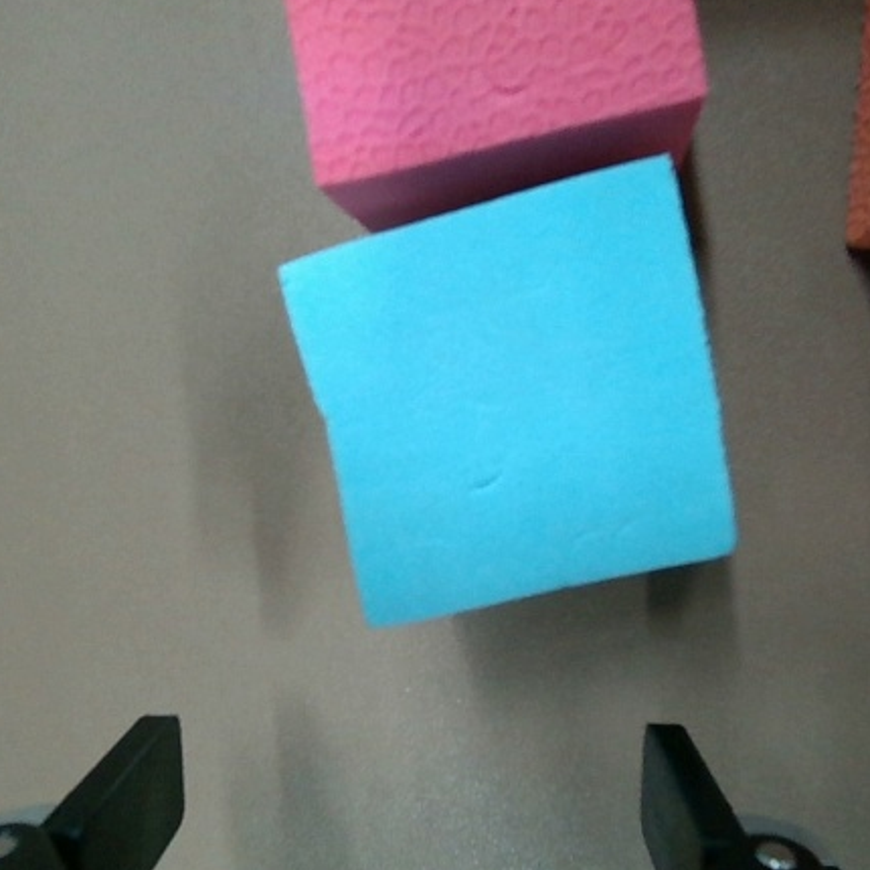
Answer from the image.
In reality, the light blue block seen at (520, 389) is 5.9 centimeters wide.
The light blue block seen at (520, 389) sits 11.8 centimeters from the camera.
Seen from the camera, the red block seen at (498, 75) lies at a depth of 11.5 centimeters.
